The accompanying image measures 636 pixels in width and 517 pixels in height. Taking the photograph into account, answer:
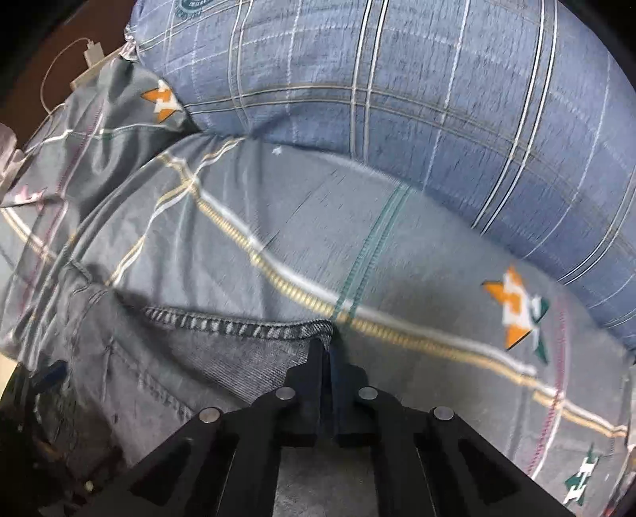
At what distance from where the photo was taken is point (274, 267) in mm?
133

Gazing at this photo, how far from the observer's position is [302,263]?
0.134 metres

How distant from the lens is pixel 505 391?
10.1 cm

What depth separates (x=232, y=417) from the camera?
64 millimetres

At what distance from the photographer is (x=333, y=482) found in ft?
0.269

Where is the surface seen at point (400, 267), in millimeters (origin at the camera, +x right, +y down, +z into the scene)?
(46, -6, 135)

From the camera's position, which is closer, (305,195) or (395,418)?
(395,418)

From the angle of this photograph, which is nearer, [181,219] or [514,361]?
[514,361]

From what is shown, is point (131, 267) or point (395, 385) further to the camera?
point (131, 267)

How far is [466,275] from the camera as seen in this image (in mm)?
136

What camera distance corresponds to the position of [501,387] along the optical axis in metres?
0.102

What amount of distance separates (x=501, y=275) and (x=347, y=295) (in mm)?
115

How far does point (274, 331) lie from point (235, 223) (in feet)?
0.240

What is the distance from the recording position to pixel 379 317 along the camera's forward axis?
12.2 centimetres

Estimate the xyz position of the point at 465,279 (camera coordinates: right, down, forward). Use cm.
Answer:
(9.1, 0.1, 13.4)

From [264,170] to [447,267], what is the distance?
141 mm

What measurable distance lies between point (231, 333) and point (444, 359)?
0.112 meters
